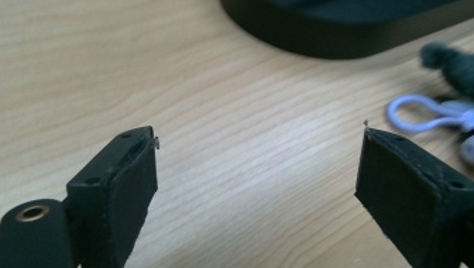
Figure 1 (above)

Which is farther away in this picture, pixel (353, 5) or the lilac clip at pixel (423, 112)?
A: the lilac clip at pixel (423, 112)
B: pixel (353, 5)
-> B: pixel (353, 5)
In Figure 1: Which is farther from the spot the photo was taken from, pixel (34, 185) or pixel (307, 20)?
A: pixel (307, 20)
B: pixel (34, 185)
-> A: pixel (307, 20)
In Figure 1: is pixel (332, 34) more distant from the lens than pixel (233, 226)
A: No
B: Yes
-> B: Yes
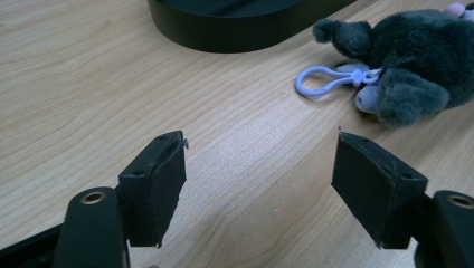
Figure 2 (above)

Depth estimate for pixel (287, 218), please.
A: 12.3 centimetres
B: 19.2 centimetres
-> A: 12.3 centimetres
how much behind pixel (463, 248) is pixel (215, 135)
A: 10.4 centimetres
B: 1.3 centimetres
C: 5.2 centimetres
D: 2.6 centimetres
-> A: 10.4 centimetres
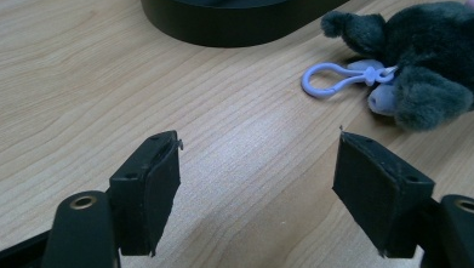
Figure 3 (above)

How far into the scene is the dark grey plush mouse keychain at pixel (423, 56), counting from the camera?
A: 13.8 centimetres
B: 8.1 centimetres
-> A: 13.8 centimetres
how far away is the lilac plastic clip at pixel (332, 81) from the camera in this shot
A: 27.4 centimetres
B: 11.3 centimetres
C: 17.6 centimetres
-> C: 17.6 centimetres
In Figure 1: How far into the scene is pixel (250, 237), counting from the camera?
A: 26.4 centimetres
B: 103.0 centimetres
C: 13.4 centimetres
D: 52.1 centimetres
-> C: 13.4 centimetres
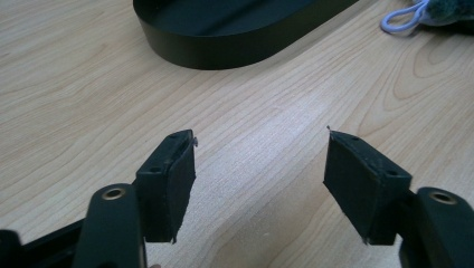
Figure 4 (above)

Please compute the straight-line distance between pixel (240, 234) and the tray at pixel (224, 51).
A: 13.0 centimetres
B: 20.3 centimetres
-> A: 13.0 centimetres
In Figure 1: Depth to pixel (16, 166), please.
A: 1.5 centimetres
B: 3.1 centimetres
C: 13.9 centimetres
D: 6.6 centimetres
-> C: 13.9 centimetres
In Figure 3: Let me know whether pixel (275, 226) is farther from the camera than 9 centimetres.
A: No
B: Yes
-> B: Yes
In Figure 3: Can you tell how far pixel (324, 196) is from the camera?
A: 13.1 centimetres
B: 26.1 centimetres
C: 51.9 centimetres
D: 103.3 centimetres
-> A: 13.1 centimetres
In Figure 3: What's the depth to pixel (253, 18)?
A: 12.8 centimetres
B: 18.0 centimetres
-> B: 18.0 centimetres
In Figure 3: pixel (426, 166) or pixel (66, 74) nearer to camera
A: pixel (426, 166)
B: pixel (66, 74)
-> A: pixel (426, 166)
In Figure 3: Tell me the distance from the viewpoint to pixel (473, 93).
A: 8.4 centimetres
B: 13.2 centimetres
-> B: 13.2 centimetres
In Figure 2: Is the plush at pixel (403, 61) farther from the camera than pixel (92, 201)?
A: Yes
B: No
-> A: Yes
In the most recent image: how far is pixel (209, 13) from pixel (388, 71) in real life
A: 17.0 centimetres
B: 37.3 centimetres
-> A: 17.0 centimetres
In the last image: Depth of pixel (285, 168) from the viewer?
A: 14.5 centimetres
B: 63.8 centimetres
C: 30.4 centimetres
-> A: 14.5 centimetres
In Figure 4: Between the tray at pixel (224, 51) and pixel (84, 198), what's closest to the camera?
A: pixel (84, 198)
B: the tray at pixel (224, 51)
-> A: pixel (84, 198)
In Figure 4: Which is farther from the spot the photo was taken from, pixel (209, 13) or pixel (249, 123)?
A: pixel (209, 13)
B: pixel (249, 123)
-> A: pixel (209, 13)
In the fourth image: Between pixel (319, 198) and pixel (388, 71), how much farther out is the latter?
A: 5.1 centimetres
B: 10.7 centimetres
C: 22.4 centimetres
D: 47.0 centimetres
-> A: 5.1 centimetres
